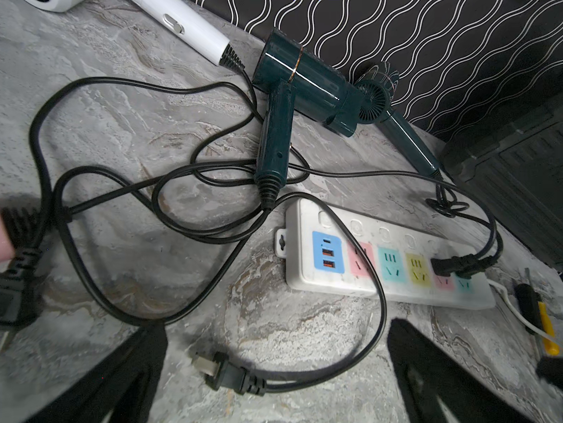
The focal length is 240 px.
[request] Which way should the gripper drift, right or left, to steer clear of the seated plug at (x=453, y=265)?
[reply] Left.
[request] A caption banner slides in from one edge of the photo. From which edge, top or bottom, must it come to cover the back green dryer at (x=407, y=141) before the seated plug at (x=453, y=265)?
[reply] Top.
[request] Someone named the side of the loose plug at (x=224, y=374) that the seated plug at (x=453, y=265) is on and got it wrong. Which side did they name, left or right?
[reply] Left.
[request] Suppose the power strip at (x=384, y=256) gets nudged to the left in the picture; would it end up more centred?
[reply] Yes.
[request] If this picture were rotated 90 degrees clockwise, which of the seated plug at (x=453, y=265) or the loose plug at (x=224, y=374) would be further left?
[reply] The loose plug.
[request] With the camera turning leftward, would whatever is at the centre of the current view leave the shot earlier or later than the power strip at (x=384, y=256)?
[reply] Later.
